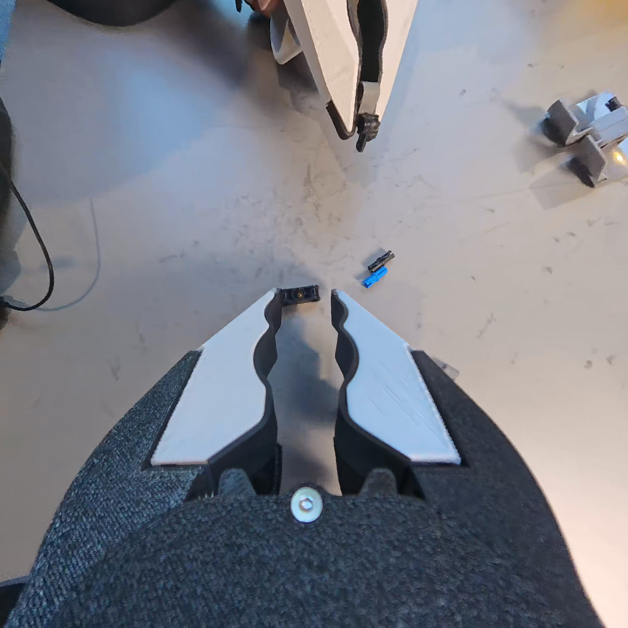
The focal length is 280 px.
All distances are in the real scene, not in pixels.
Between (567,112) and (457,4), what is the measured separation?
123 millimetres

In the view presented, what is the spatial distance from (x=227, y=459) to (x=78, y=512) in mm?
27

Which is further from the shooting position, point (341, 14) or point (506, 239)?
point (506, 239)

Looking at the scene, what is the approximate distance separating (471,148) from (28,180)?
0.281 meters

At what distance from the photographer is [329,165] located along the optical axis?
182 mm

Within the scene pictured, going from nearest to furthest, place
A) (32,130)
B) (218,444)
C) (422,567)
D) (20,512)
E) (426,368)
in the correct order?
1. (422,567)
2. (218,444)
3. (426,368)
4. (20,512)
5. (32,130)

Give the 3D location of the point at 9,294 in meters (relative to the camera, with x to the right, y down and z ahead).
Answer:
(-0.178, -0.011, 0.163)

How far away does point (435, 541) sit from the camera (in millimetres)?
46

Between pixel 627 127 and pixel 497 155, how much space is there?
6.7cm

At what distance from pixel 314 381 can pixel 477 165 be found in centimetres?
16.5

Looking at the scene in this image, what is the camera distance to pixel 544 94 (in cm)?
19.2

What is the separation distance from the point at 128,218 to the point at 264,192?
0.278 ft

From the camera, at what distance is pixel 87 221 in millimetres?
174

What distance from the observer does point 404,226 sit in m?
0.172

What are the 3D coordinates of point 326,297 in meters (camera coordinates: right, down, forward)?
(0.007, -0.009, 0.163)

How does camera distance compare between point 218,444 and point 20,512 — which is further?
point 20,512

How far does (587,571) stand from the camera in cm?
13.2

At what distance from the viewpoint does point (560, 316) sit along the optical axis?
0.523ft

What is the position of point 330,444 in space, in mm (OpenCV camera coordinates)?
(8, 67, 145)

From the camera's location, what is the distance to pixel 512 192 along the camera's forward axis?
176mm

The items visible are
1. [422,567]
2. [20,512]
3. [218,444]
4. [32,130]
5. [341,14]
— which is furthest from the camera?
[32,130]

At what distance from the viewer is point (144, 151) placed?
0.605 ft

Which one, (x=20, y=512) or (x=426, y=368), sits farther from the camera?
(x=20, y=512)
